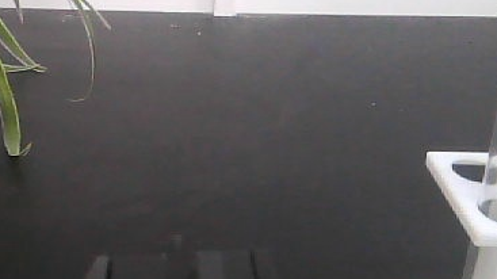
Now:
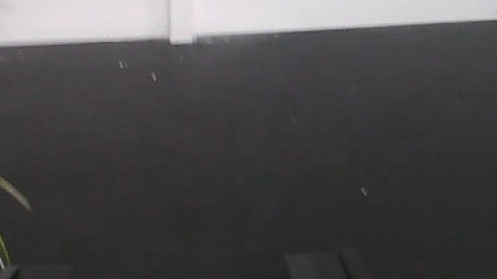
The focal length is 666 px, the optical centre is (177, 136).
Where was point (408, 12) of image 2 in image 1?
[422, 5]
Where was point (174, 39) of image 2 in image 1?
[217, 13]
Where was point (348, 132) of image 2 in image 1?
[365, 72]
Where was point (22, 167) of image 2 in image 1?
[90, 76]
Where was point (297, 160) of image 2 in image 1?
[319, 85]
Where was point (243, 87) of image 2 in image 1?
[276, 43]
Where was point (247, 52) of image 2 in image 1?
[280, 24]
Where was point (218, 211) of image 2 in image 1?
[252, 109]
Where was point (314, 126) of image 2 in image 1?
[336, 68]
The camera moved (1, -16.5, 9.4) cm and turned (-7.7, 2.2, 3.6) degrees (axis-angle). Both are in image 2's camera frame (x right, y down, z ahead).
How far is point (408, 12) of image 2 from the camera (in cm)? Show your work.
Match in image 1: (422, 5)
Lens distortion: small
Without the rotation = (422, 5) rotated by (7.7, -2.2, -3.6) degrees = (390, -104)
Shift in y = -104 - 12 = -116 px
Pixels from centre = -104 - 136 = -240 px
Depth = (focal length · move down - pixels from centre · move ahead) / shift = (666 · (-16.5) - (-240) · 9.4) / (-116) = (-10989 - (-2256)) / (-116) = -8733 / (-116) = 75.3 cm
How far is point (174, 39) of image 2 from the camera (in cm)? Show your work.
Match in image 1: (217, 13)
Lens distortion: small
Without the rotation = (217, 13) rotated by (7.7, -2.2, -3.6) degrees = (181, -84)
Shift in y = -84 - 39 = -123 px
Pixels from centre = -84 - 136 = -220 px
Depth = (focal length · move down - pixels from centre · move ahead) / shift = (666 · (-16.5) - (-220) · 9.4) / (-123) = (-10989 - (-2068)) / (-123) = -8921 / (-123) = 72.5 cm
